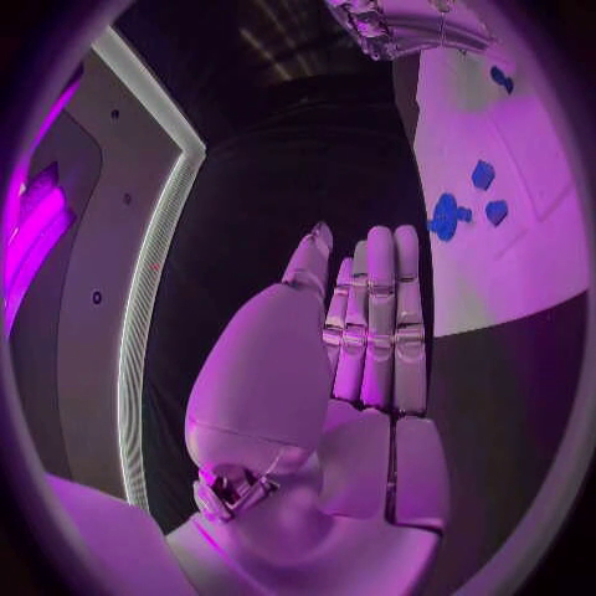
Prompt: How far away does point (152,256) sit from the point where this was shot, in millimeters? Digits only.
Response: 1289

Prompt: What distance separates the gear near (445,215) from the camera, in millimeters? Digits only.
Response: 172

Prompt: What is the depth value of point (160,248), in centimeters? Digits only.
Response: 134.2

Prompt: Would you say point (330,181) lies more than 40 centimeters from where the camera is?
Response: yes

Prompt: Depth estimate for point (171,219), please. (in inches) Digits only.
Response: 54.3

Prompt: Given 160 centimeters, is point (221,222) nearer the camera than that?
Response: yes

